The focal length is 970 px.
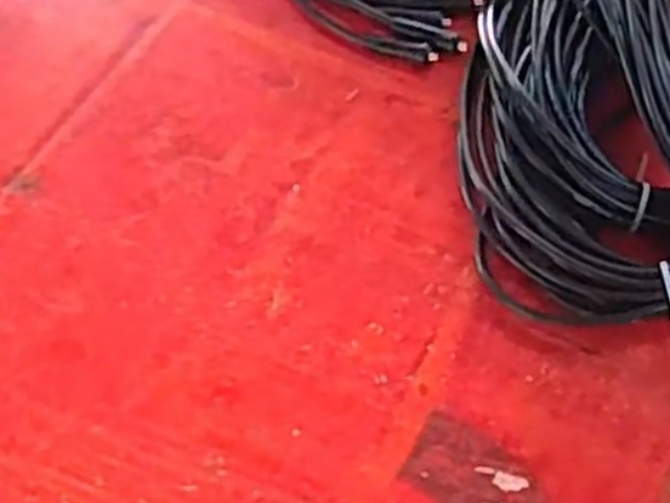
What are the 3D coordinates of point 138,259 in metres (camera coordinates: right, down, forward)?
(-0.170, 0.006, 0.940)

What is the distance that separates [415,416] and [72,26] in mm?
551

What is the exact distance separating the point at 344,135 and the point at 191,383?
0.899 feet

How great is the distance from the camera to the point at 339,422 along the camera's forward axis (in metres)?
0.845

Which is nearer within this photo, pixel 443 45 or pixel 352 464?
pixel 352 464

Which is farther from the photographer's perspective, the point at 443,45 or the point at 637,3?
the point at 443,45

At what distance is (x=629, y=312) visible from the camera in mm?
832

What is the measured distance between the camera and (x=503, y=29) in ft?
3.216

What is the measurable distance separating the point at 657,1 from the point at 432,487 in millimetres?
507

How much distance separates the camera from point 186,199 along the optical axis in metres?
0.960

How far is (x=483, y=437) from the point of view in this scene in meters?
0.818

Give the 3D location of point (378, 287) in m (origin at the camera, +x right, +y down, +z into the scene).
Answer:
(0.041, 0.032, 0.897)

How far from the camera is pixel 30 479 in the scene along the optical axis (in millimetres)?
860

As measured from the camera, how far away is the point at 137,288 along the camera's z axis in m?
0.927

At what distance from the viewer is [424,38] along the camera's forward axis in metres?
0.995

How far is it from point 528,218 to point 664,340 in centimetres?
16.4

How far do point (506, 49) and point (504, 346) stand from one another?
1.030 feet

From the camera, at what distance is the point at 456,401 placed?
83.7 centimetres

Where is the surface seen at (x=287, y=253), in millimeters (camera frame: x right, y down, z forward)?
(-40, 1, 927)

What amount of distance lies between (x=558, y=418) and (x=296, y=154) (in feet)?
1.176
